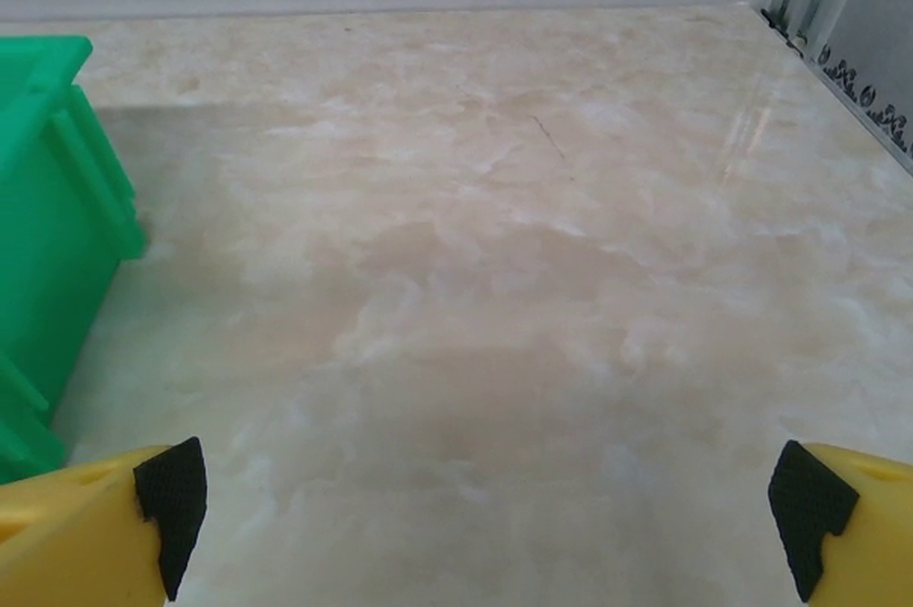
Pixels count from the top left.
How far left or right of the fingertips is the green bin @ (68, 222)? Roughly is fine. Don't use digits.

left by one hundred thirty-nine millimetres

